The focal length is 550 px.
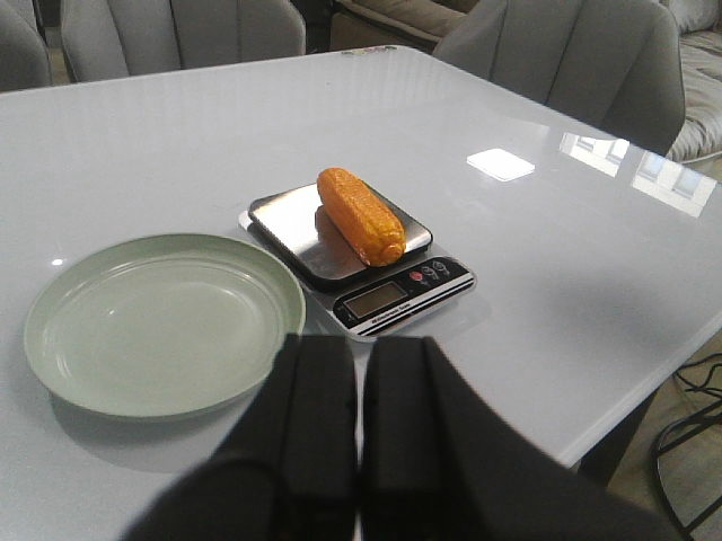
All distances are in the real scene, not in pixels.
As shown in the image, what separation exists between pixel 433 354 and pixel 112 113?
2.524 ft

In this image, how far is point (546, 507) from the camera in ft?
0.204

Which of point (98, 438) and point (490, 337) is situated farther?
point (490, 337)

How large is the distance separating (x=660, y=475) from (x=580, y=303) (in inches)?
41.35

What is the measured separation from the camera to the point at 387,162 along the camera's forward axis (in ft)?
2.374

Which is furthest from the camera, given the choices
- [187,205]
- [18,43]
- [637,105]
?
[637,105]

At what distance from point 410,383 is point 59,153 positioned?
677mm

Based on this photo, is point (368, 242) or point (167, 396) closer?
point (167, 396)

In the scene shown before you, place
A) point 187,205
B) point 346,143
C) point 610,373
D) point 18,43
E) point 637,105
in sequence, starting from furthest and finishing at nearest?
point 637,105, point 18,43, point 346,143, point 187,205, point 610,373

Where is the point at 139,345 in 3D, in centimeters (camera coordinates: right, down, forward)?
(-16.7, 7.5, 41.7)

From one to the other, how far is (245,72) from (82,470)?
28.88 inches

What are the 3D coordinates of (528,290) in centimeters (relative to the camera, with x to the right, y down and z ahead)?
(16.1, 4.4, 53.7)

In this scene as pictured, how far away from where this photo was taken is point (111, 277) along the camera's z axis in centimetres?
46.4

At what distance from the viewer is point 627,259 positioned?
599mm

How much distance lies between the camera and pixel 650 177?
0.770 meters

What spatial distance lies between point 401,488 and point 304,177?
61.1 cm

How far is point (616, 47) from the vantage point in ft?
3.347

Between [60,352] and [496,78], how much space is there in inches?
39.73

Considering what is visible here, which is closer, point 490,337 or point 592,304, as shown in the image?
point 490,337

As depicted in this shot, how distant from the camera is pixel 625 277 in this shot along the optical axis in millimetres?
571

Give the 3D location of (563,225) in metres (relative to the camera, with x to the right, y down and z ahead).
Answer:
(0.233, -0.022, 0.642)

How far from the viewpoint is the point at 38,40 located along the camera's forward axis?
3.042 ft

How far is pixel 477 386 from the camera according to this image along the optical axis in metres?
0.433
